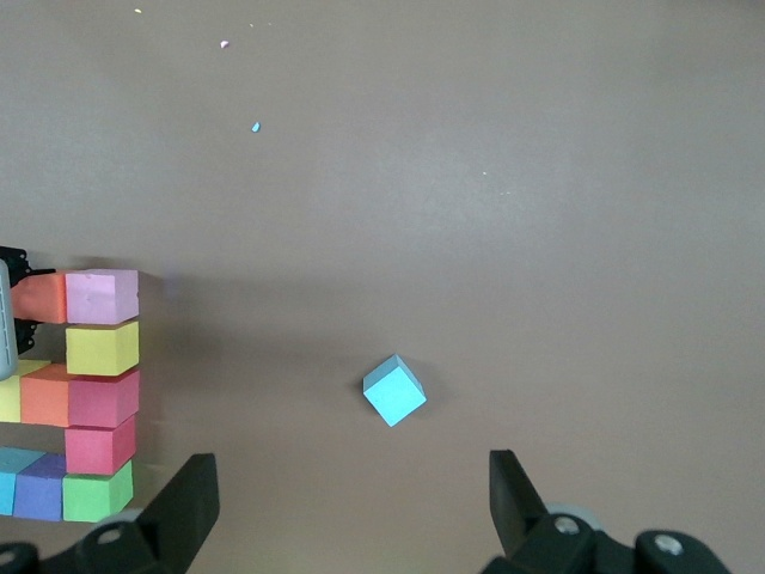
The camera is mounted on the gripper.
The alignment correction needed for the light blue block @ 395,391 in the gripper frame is 0.027 m to the right and 0.119 m down.
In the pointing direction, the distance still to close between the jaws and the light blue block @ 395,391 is 0.413 m.
